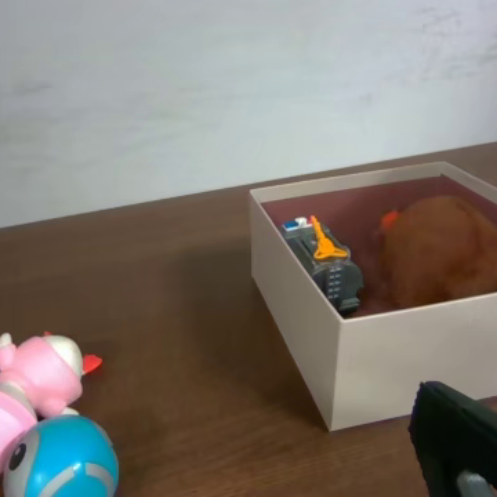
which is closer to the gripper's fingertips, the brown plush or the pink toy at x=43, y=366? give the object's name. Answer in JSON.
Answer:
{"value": "pink toy"}
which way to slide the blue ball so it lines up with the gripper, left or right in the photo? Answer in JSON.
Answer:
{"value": "right"}
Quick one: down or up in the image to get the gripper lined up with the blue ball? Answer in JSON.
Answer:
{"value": "down"}
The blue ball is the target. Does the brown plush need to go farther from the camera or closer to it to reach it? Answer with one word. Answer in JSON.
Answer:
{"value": "closer"}
